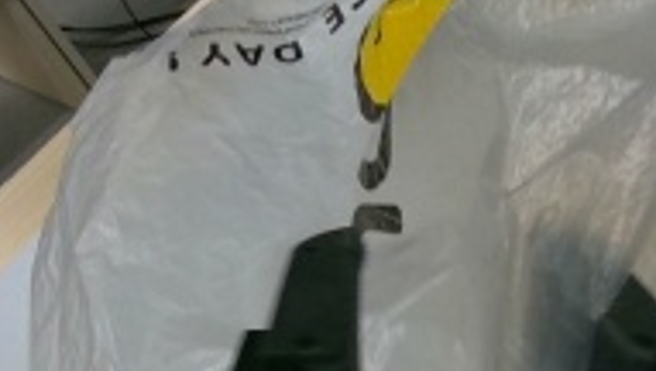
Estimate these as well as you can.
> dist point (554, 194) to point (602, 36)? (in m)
0.027 metres
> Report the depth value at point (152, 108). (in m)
0.265 metres
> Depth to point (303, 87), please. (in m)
0.288 metres
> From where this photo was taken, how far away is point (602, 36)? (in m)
0.110 metres
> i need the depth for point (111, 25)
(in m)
2.017 metres
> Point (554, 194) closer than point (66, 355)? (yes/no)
Yes
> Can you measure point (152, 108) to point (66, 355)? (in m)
0.090 metres
